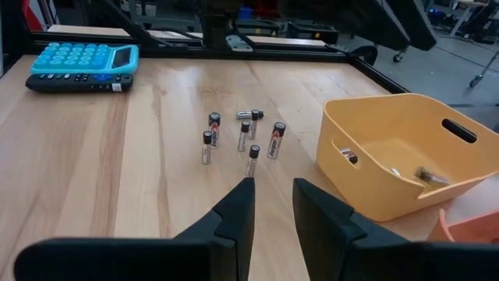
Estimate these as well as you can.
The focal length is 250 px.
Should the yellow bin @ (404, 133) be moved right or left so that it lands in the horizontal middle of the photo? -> left
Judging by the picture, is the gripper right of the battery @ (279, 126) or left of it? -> left
